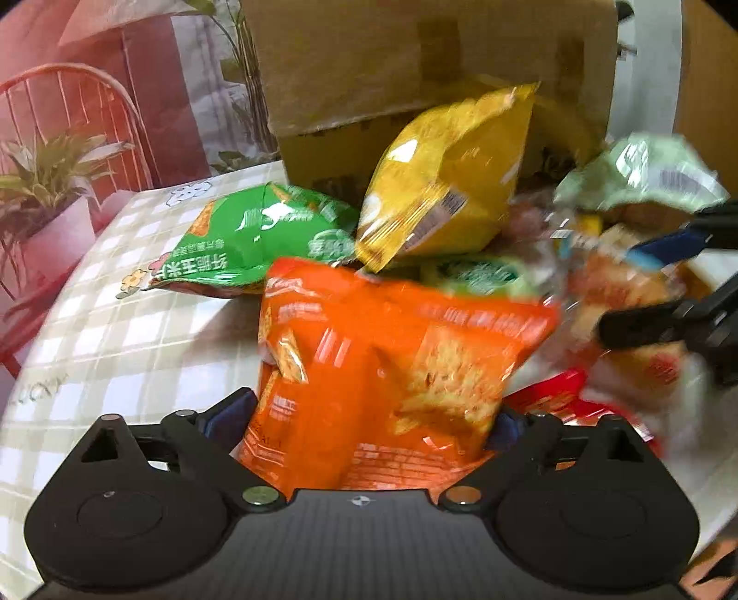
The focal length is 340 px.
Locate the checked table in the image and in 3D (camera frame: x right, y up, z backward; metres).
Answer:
[116, 333], at (-0.203, -0.017, -0.231)

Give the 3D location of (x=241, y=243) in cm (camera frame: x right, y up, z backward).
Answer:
(-6.4, 3.6, -17.3)

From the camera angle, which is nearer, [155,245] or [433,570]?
[433,570]

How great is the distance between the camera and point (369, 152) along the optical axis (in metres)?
0.237

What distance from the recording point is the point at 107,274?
0.989ft

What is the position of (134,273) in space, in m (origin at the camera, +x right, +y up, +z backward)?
(-0.228, 0.039, -0.290)

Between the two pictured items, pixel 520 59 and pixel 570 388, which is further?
pixel 520 59

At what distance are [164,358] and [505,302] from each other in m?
0.209

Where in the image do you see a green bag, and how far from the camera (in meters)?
(258, 240), 0.173 meters

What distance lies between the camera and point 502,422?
10.1 cm

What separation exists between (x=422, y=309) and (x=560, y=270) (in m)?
0.098

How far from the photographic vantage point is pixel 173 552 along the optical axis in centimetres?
3.9

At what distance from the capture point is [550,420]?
8.8 cm

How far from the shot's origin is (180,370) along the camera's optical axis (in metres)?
0.197

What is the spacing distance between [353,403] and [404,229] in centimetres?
7.5

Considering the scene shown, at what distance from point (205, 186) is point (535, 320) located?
1.494ft

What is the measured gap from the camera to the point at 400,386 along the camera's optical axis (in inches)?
4.20

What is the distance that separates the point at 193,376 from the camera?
0.193 meters

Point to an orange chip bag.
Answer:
(392,351)

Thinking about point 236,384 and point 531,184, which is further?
point 531,184
